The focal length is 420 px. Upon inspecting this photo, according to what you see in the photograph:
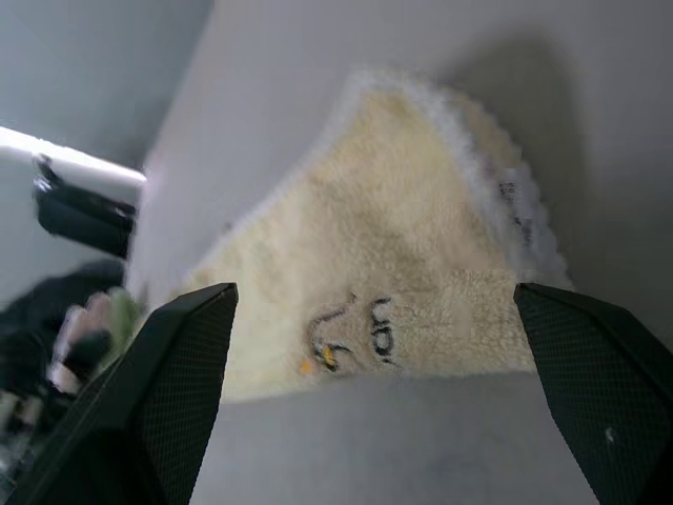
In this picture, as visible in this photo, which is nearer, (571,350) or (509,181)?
(571,350)

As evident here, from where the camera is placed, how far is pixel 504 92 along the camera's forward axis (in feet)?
0.45

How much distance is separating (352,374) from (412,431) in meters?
0.03

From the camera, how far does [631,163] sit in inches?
4.07

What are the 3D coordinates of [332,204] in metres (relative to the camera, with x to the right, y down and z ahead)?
(0.001, -0.020, 0.176)

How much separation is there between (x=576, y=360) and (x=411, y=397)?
0.07 metres

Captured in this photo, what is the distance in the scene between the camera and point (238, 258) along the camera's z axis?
0.27 meters

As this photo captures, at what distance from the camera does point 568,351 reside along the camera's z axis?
0.261ft

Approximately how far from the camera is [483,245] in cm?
10.9

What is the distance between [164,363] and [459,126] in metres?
0.10

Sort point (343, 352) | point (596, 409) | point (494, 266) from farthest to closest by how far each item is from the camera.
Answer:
point (343, 352), point (494, 266), point (596, 409)

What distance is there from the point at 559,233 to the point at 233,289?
0.09 m

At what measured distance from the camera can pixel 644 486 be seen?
6.1cm

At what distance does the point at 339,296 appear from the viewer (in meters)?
0.16

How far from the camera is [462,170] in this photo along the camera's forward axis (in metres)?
0.11

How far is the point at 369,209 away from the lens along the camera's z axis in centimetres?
15.7

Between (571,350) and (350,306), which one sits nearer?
(571,350)

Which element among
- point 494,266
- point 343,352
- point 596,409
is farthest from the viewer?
point 343,352

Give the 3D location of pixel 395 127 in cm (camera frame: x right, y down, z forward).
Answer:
(2.3, -4.5, 15.0)

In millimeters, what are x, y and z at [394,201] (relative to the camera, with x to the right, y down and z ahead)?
(21, -17, 140)

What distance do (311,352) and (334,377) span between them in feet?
0.05

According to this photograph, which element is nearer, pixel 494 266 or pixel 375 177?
pixel 494 266

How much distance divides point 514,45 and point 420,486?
15.1 cm
